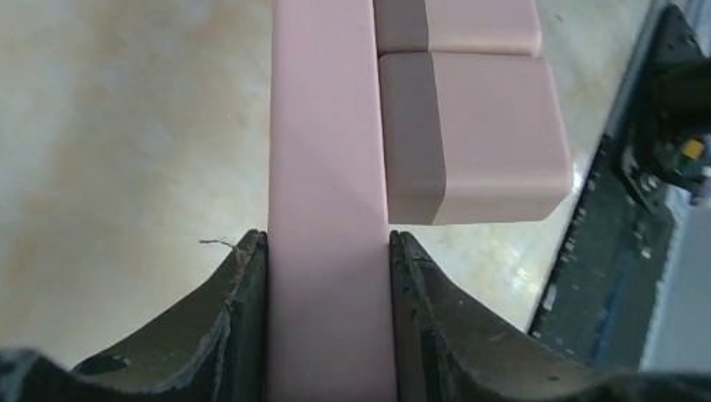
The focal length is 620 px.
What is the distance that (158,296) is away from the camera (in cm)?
23.1

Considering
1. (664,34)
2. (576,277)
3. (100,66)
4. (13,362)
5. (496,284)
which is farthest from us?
(664,34)

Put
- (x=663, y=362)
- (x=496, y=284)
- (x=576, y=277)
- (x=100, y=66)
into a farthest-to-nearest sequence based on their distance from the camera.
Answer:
(x=663, y=362), (x=576, y=277), (x=496, y=284), (x=100, y=66)

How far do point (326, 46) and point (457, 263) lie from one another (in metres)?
0.216

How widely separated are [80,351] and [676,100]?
45.8 centimetres

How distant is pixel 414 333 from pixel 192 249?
15.4 cm

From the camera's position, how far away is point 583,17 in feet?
1.499

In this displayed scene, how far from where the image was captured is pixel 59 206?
21.0 centimetres

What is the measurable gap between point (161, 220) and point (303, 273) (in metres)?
0.123

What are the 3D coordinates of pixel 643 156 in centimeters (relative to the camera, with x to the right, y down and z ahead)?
(22.0, -3.4, 47.6)

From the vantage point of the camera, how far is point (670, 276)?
50.3 centimetres

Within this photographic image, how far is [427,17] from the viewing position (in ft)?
0.522

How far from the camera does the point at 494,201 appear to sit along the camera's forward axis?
151 mm

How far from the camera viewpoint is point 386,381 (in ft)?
0.406

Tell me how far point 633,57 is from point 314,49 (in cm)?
43.5

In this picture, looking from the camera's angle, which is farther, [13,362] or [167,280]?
[167,280]

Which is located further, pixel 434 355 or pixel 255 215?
pixel 255 215

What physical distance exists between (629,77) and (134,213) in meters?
0.417

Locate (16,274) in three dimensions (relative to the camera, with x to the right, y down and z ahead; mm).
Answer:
(-112, 25, 200)

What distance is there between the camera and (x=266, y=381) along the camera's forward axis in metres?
0.123

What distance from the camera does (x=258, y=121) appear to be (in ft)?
0.869

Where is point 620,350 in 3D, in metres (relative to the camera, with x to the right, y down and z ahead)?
(0.184, 0.104, 0.440)
